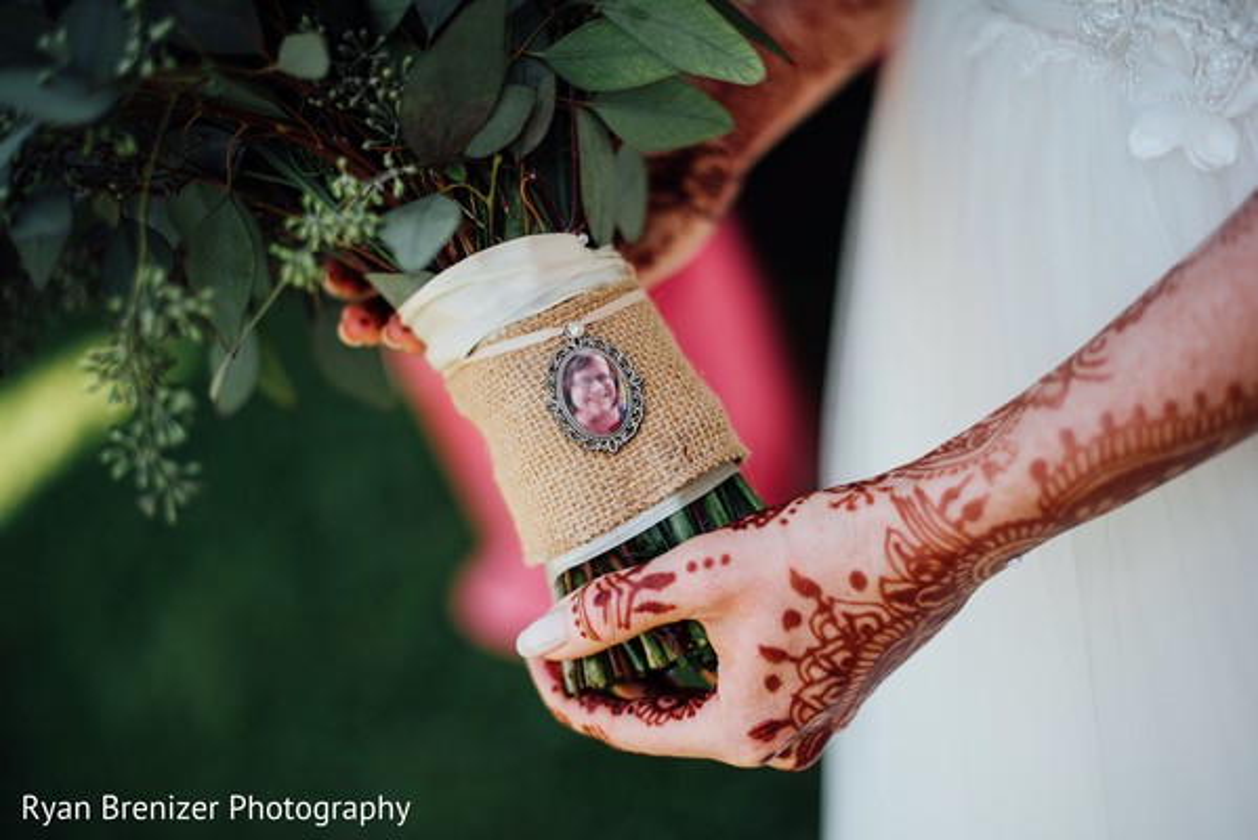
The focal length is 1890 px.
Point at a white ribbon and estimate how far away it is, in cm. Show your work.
Location: (502, 290)
Endpoints: (410, 328), (612, 248)
Size in pixels = √((612 − 410)² + (328 − 248)²) = 217 px
Physical size ≈ 7.1 cm
Depth = focal length × physical size ÷ size in pixels = 1890 × 7.1 ÷ 217 = 61.8 cm
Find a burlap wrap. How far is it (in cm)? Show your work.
Location: (572, 471)
Endpoints: (490, 450), (717, 402)
Size in pixels = √((717 − 490)² + (450 − 402)²) = 232 px
Physical size ≈ 7.6 cm
Depth = focal length × physical size ÷ size in pixels = 1890 × 7.6 ÷ 232 = 61.9 cm
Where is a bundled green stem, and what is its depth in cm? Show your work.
Location: (666, 641)
Endpoints: (614, 691), (734, 475)
Size in pixels = √((734 − 614)² + (691 − 475)²) = 247 px
Physical size ≈ 8.3 cm
Depth = focal length × physical size ÷ size in pixels = 1890 × 8.3 ÷ 247 = 63.5 cm
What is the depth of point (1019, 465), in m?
0.543
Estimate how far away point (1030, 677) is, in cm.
62.8
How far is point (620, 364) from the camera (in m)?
0.618
